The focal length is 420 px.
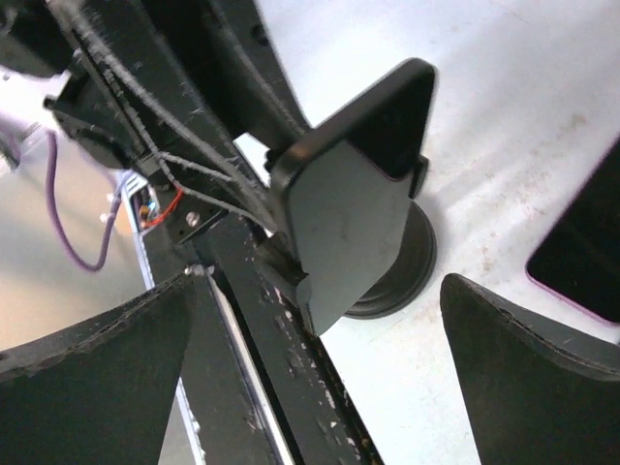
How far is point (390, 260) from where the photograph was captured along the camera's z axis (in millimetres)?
223

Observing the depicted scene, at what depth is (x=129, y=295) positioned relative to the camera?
1.466 feet

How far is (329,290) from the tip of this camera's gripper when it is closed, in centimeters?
3.5

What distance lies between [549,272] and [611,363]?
0.244 meters

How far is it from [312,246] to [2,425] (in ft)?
0.327

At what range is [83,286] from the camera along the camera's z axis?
19.08 inches

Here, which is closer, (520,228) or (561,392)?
(561,392)

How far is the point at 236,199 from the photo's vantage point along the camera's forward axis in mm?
208

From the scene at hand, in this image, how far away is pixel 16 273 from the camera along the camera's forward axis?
0.551m

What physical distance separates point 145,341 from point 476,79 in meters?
0.370

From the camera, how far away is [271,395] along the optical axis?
344 millimetres

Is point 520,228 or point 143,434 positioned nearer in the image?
point 143,434

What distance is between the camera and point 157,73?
0.162 meters

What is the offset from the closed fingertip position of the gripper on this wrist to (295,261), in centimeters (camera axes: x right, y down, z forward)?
(-0.7, -0.8, 0.2)

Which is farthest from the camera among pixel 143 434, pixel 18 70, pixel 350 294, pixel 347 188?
pixel 18 70

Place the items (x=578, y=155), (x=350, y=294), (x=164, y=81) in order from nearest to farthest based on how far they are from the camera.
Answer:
(x=164, y=81) < (x=350, y=294) < (x=578, y=155)

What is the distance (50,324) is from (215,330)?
23.7cm

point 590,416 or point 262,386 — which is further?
point 262,386

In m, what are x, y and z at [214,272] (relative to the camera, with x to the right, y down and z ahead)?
(-0.094, 0.040, 0.412)

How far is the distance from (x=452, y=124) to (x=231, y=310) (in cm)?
26.3

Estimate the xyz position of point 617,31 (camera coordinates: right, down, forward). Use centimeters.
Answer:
(25.5, -16.7, 33.7)

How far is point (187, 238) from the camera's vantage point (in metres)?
0.439

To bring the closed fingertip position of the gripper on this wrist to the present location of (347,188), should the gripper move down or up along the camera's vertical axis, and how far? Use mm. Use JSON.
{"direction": "up", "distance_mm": 33}

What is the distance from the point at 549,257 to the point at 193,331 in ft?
1.002

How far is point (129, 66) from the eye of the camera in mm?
156

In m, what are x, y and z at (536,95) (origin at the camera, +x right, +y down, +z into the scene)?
(0.191, -0.116, 0.346)

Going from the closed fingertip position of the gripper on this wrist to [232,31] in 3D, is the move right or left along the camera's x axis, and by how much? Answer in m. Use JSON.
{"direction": "left", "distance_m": 0.034}
